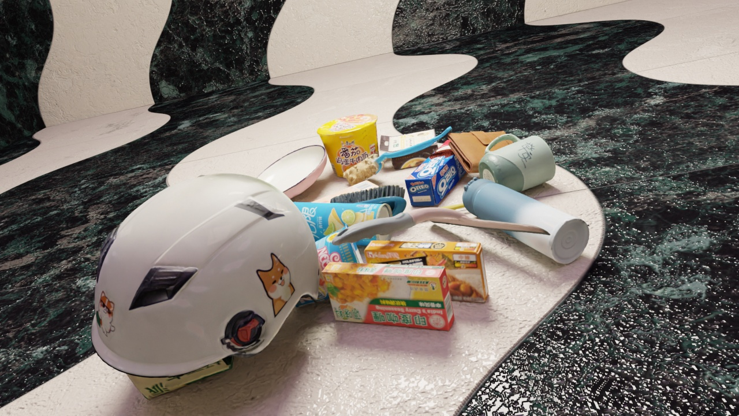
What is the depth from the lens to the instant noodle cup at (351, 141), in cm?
119.2
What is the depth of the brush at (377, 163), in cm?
106.4
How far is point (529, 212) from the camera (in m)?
0.740
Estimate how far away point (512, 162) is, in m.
0.878
